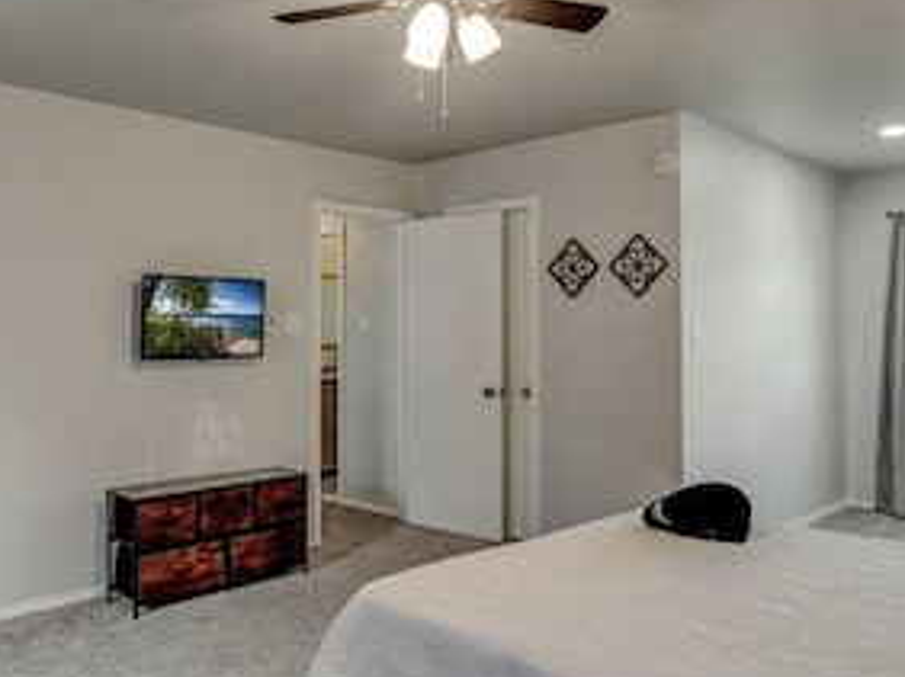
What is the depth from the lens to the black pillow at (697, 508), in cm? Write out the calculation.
Edges: (641, 511), (752, 527)
True size parallel to the image plane ≈ 37.6 cm
Apparent size = √((752 − 641)² + (527 − 511)²) = 112 px
Focal length ≈ 850 px
Distance = focal length × true size ÷ apparent size = 850 × 37.6 ÷ 112 = 285.4 cm
